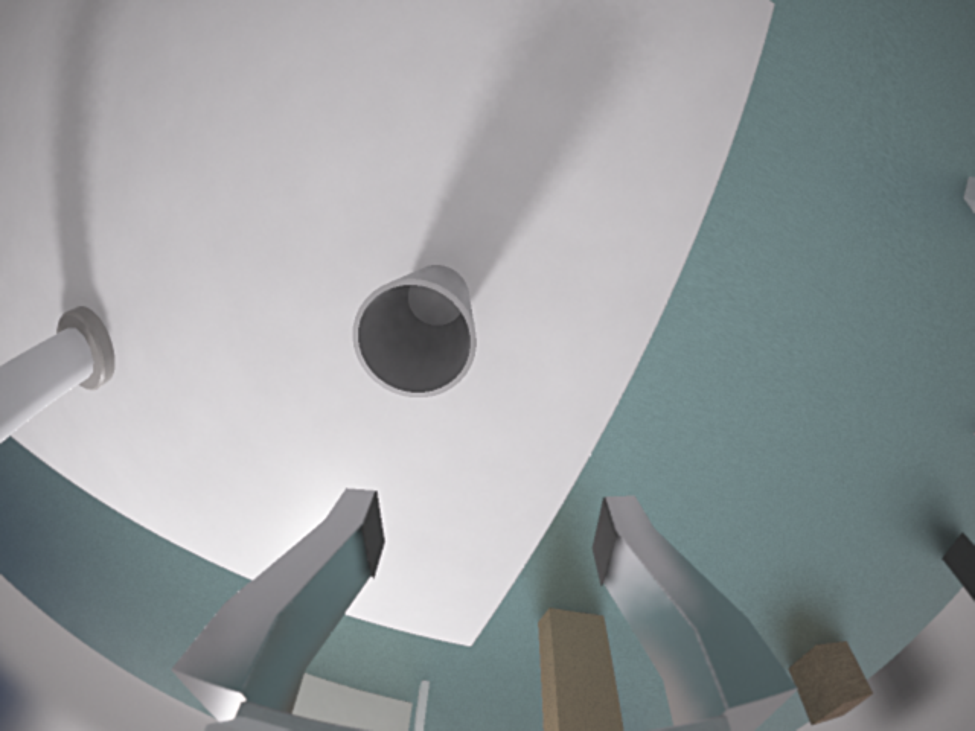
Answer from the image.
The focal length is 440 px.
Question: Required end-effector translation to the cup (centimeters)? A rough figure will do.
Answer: 5 to the left, then 1 up, then 18 forward

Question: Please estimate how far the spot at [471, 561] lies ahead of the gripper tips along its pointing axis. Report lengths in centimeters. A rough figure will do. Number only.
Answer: 21

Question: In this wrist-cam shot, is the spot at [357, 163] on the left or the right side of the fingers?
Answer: left

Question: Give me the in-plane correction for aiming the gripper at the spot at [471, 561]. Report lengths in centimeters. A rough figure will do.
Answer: 2 to the left, then 24 down

